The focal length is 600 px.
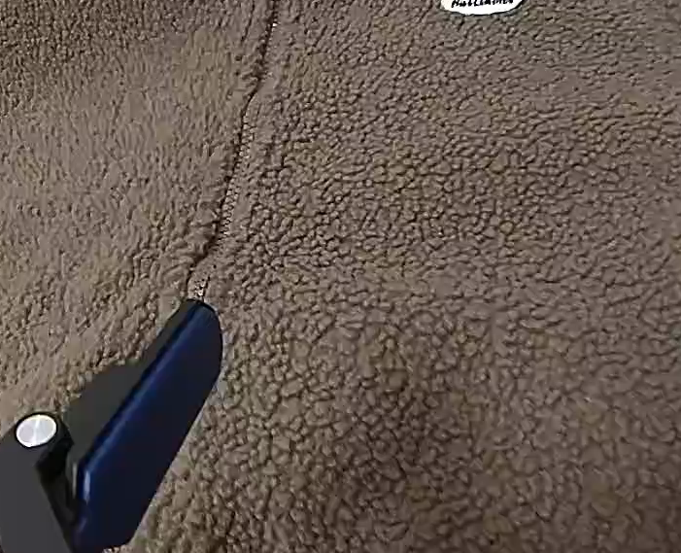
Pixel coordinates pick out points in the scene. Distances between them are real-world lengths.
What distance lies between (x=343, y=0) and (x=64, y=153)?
163 millimetres

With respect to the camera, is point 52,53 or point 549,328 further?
point 52,53

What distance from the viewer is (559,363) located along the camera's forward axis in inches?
6.36

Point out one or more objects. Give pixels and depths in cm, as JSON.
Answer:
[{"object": "small white oval label", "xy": [483, 2], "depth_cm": 27.2}, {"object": "brown fleece jacket", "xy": [468, 136], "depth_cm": 22.9}]

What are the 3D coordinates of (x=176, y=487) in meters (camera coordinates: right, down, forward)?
(-0.049, 0.062, 0.163)

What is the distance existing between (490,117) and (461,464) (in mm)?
143

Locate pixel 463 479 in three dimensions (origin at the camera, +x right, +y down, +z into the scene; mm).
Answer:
(30, 55, 151)

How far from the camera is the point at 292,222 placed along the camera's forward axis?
0.739 feet

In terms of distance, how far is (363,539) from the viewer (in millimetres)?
151

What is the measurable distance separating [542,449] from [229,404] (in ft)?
0.295

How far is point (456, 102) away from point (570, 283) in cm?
10.3

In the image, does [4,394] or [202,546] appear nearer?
[202,546]

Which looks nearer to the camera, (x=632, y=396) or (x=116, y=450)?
(x=116, y=450)

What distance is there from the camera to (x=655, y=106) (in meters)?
0.214

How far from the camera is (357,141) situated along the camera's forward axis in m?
0.241

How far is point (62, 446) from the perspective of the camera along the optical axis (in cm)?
7.8

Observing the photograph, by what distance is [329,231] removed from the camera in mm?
220

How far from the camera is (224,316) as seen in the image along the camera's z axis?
201 millimetres
